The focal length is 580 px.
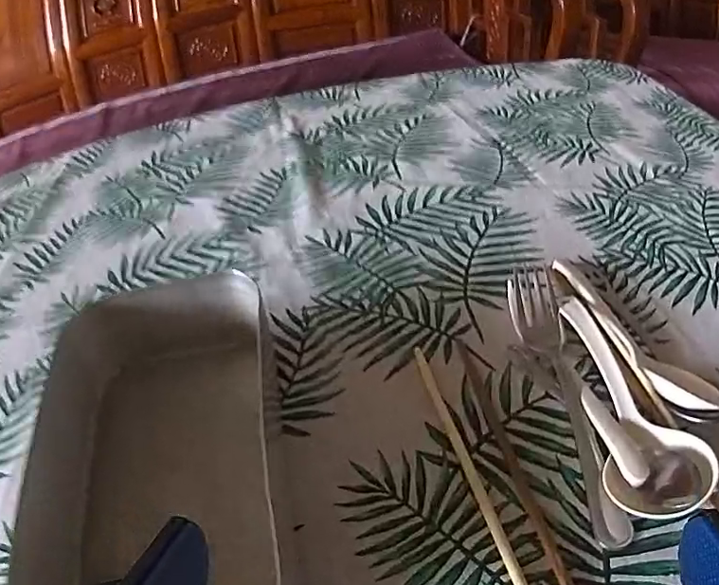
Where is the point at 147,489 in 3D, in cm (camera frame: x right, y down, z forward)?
(-11.4, 9.9, 27.8)

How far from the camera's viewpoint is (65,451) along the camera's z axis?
27.1 centimetres

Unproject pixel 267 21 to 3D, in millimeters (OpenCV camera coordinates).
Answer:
(-222, -613, 1212)

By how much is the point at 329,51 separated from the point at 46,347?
3.460 ft

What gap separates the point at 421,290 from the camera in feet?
1.25

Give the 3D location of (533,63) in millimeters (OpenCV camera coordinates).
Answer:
(225, -315, 724)

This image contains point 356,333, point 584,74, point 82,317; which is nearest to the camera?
point 82,317

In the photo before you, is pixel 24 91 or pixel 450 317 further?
pixel 24 91

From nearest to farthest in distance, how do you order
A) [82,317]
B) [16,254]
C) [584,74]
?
[82,317] → [16,254] → [584,74]

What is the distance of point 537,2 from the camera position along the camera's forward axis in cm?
89.5

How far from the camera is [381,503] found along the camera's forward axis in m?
0.26

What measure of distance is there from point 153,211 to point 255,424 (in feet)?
0.93

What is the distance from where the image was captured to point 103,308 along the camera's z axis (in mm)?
322

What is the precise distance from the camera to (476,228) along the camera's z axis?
0.43 meters

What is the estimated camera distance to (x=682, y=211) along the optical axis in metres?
0.43

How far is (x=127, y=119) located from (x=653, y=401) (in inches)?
42.62

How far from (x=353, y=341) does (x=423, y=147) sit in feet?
0.88

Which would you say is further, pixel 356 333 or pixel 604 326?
pixel 356 333

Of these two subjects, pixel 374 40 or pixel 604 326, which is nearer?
pixel 604 326

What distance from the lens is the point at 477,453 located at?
276 mm

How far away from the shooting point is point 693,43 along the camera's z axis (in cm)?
122.6

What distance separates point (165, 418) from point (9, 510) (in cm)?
11.2

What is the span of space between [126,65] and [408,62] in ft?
2.11
